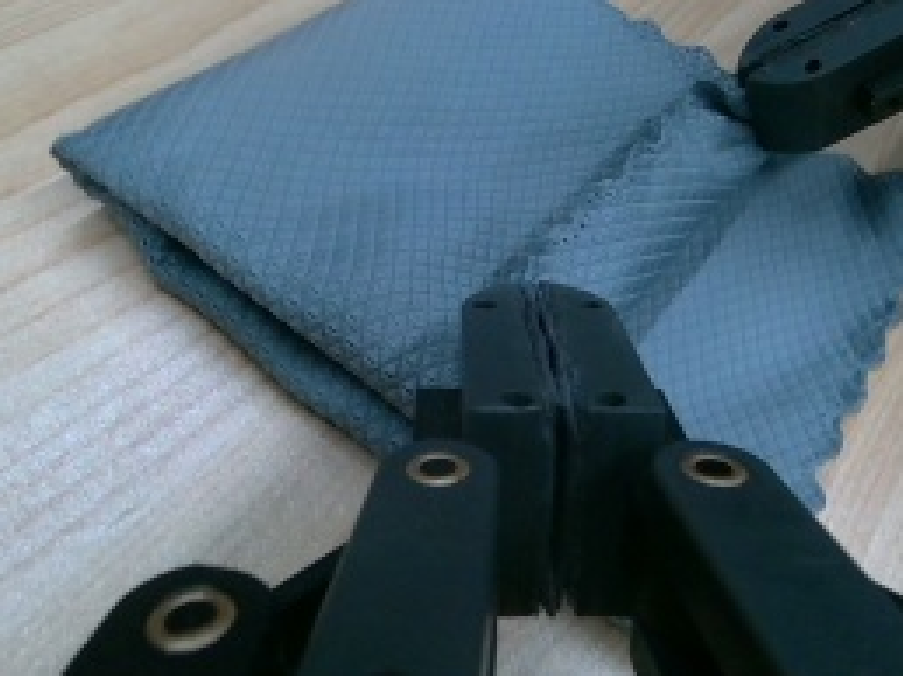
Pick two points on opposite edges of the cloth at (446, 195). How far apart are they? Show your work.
Physical span ≈ 12.2 cm
Edges: (224, 61), (841, 434)
Apparent span = √((841 − 224)² + (434 − 61)²) = 721 px
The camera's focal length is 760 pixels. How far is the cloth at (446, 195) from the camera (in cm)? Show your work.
Depth = focal length × physical span / apparent span = 760 × 12.2 / 721 = 12.9 cm
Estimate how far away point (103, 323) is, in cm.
11.9
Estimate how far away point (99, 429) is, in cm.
11.0
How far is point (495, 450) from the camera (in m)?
0.076
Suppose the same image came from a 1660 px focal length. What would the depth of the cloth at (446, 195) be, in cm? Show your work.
Depth = focal length × physical span / apparent span = 1660 × 12.2 / 721 = 28.1 cm
